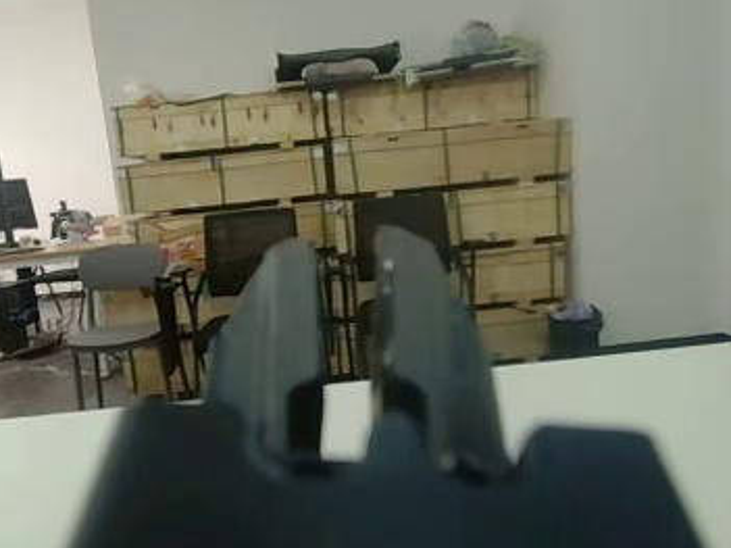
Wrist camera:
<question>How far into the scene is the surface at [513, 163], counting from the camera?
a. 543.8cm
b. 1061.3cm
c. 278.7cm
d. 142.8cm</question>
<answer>c. 278.7cm</answer>
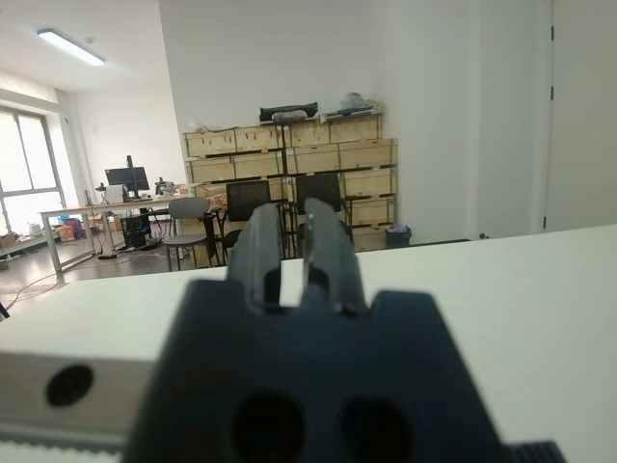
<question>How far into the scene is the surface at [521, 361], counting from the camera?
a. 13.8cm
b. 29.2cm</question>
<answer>b. 29.2cm</answer>
